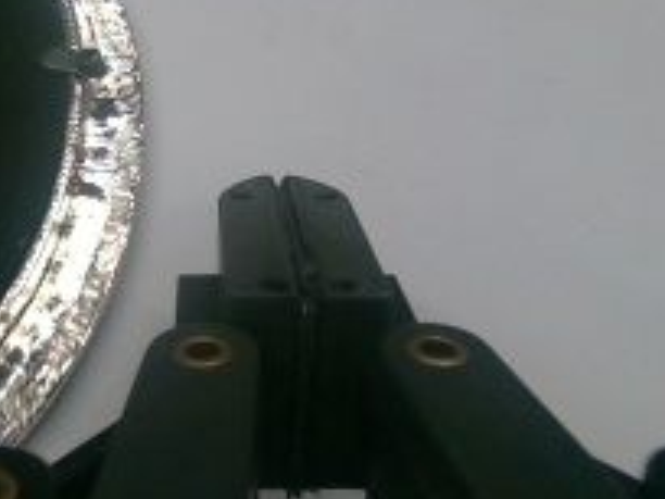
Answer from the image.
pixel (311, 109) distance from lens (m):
0.16
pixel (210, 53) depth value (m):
0.16
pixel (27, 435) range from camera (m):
0.11
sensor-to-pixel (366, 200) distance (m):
0.15
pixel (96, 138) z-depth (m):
0.14
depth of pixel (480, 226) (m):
0.16
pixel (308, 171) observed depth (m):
0.15
